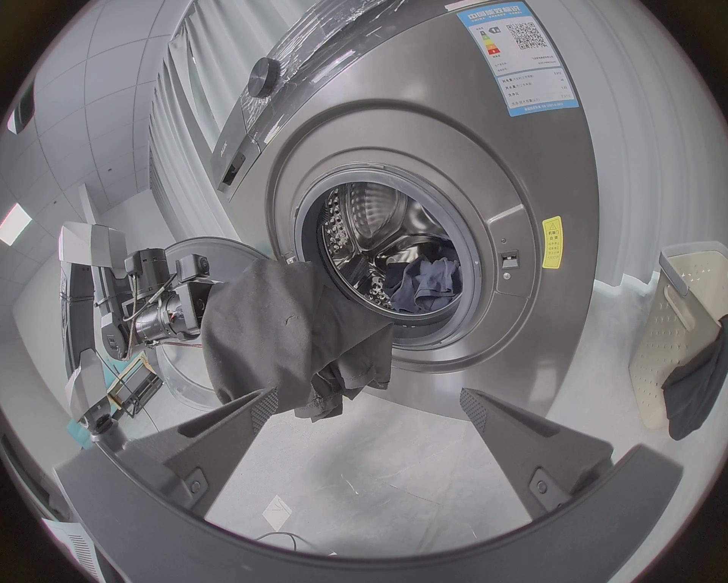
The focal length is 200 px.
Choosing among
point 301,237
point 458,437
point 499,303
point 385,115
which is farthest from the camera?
point 458,437

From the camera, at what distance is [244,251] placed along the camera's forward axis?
0.35 meters

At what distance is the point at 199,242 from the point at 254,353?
0.34 metres

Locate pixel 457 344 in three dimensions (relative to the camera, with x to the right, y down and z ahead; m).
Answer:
(0.147, 0.085, 0.292)

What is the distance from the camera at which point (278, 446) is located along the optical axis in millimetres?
567

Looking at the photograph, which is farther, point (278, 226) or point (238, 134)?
point (278, 226)

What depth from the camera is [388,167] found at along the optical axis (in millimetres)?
191

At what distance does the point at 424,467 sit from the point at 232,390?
511 millimetres

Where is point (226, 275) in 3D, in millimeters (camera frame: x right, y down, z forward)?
(-273, -30, 342)

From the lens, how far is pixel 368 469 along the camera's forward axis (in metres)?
0.42

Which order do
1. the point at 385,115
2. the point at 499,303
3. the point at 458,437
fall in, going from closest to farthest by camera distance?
the point at 385,115, the point at 499,303, the point at 458,437

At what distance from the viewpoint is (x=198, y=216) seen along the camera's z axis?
4.619ft

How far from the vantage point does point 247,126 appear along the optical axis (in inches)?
8.66

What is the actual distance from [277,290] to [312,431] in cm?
65.8

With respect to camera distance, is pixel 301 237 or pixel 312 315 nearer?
pixel 312 315

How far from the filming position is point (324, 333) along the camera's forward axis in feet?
0.60

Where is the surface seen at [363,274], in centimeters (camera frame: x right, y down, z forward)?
(-0.4, -5.3, 63.6)

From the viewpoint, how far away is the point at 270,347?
137 millimetres

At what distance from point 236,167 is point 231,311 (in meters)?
0.32

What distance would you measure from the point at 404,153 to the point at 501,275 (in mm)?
172

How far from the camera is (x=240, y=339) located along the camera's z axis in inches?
5.42

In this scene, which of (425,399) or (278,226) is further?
(425,399)

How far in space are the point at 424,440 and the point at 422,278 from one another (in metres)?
0.44
